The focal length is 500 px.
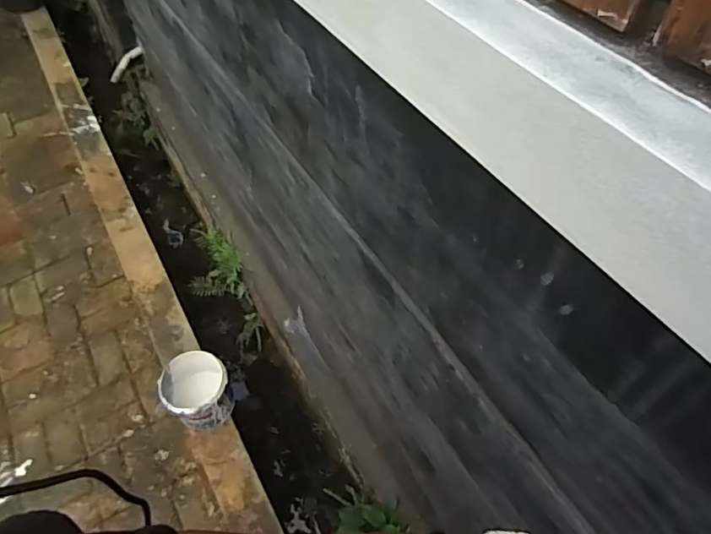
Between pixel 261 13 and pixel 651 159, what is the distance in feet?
2.54

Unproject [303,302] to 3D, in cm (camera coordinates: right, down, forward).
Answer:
(-17.4, 12.0, 168.0)

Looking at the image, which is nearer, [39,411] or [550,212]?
[550,212]

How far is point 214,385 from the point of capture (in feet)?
4.82

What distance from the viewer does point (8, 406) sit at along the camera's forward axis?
1.82 metres

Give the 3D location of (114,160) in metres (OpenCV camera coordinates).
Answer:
(-1.031, -0.453, 2.148)

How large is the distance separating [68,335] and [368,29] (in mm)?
1890

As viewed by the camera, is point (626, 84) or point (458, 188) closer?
point (626, 84)

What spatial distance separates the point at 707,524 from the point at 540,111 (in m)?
0.41

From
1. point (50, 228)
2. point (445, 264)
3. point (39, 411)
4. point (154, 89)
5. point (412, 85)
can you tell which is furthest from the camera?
point (154, 89)

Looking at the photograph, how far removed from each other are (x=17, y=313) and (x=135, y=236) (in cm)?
60.6

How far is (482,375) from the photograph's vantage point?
727 millimetres

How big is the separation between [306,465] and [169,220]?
151.4 centimetres

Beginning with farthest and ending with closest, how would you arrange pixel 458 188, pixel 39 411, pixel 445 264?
pixel 39 411
pixel 445 264
pixel 458 188

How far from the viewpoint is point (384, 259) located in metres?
0.87

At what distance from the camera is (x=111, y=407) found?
70.15 inches

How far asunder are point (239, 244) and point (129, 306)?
0.49 m

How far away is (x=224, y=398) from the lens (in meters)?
1.52

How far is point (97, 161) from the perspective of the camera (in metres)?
2.15

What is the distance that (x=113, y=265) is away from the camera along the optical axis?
206.3cm

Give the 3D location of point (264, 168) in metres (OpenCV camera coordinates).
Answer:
(-0.242, -0.263, 1.342)

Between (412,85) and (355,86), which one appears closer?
(412,85)

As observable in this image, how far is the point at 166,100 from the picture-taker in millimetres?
2419
